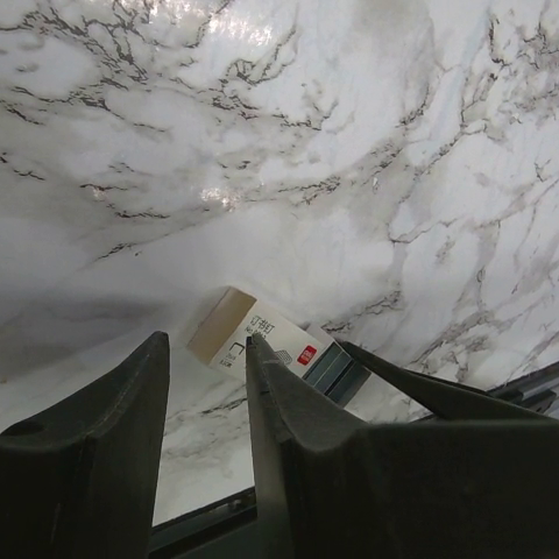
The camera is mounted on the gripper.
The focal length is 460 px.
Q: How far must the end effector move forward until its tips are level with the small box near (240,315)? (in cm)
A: The small box near (240,315): 1.6cm.
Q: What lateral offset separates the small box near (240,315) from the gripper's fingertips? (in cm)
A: Roughly 1.1cm right.
